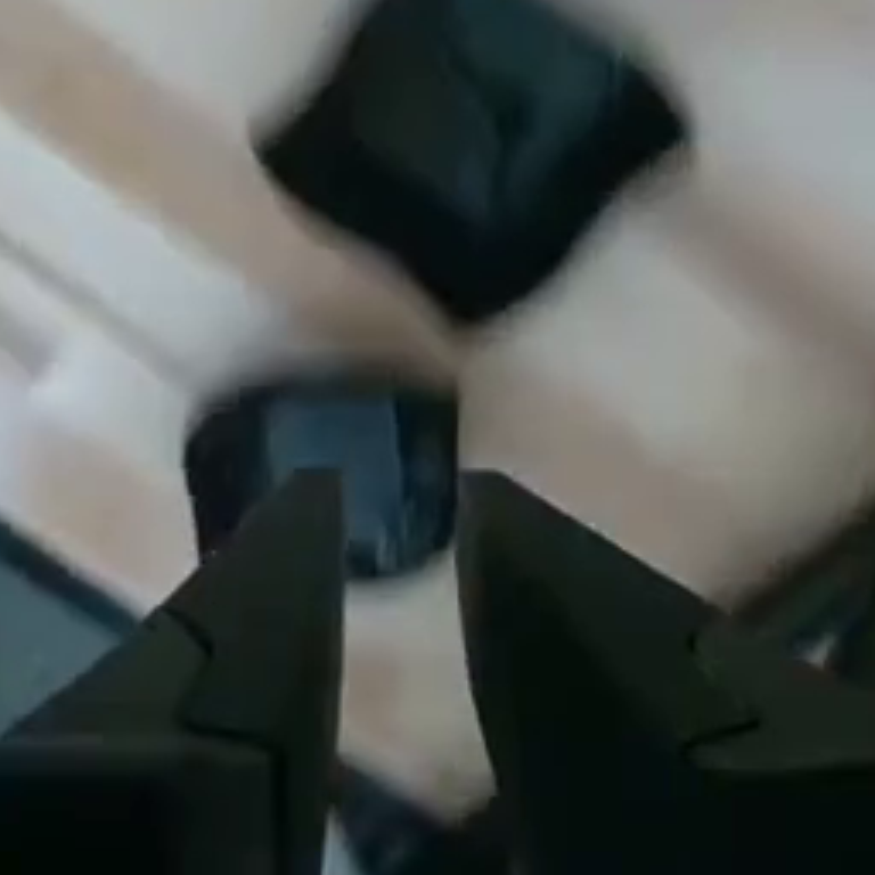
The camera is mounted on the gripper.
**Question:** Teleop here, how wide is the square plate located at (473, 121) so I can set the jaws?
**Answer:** I'd put it at 8.4 cm.

